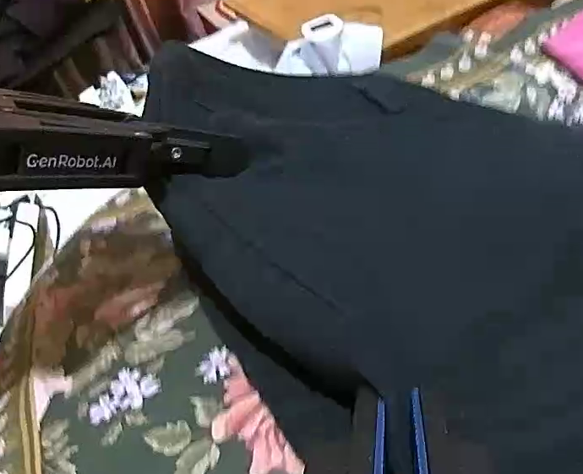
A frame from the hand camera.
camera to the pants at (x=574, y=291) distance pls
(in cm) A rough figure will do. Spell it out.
fifteen centimetres
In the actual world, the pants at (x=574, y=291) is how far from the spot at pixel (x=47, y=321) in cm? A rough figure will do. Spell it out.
twenty-three centimetres
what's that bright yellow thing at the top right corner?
the bright thing in the top right corner is actually pink, not yellow, and too little of it shows to say what it is.
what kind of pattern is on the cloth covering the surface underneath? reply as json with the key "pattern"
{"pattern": "floral"}
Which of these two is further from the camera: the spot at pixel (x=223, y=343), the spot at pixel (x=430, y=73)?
the spot at pixel (x=430, y=73)
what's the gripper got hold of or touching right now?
a piece of dark fabric
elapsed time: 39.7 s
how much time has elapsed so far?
39.7 seconds have elapsed.
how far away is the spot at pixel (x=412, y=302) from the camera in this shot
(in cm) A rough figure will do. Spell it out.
sixteen centimetres
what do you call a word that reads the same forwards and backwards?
a palindrome
